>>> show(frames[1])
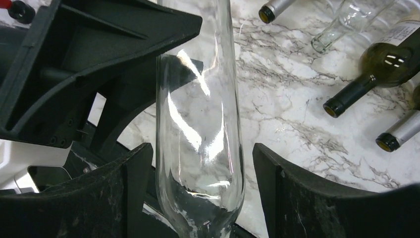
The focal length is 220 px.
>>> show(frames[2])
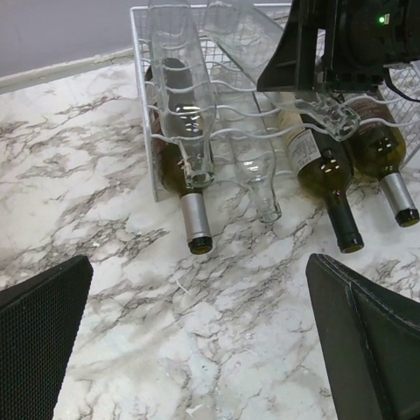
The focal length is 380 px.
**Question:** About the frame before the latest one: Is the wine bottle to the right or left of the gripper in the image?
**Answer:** Right.

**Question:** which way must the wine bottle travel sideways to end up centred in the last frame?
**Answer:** Left.

